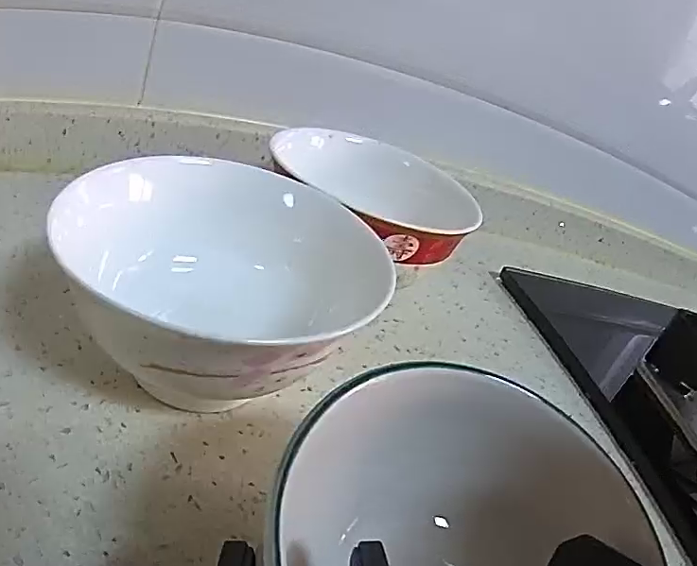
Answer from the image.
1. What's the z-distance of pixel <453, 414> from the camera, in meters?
about 0.137 meters
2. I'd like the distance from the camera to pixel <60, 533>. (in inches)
about 5.2 inches
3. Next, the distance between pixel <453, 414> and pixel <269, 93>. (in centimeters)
about 25.3 centimeters
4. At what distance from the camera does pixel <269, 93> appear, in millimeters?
about 331 millimeters
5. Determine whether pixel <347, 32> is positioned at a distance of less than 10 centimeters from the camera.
no
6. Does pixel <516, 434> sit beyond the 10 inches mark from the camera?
no
